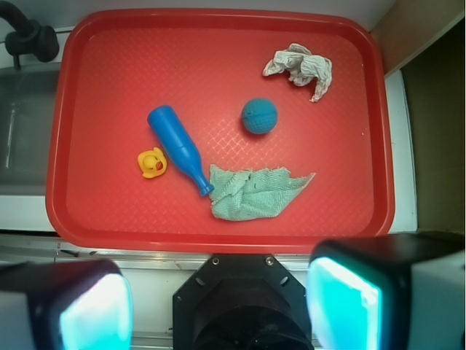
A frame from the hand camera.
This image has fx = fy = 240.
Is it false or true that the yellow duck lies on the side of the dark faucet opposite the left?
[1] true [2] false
1
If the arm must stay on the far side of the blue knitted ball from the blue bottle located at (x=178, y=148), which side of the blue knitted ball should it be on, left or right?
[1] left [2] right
2
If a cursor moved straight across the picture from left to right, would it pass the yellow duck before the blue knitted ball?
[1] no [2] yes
2
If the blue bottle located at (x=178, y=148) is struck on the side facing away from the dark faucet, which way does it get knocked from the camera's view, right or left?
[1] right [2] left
2
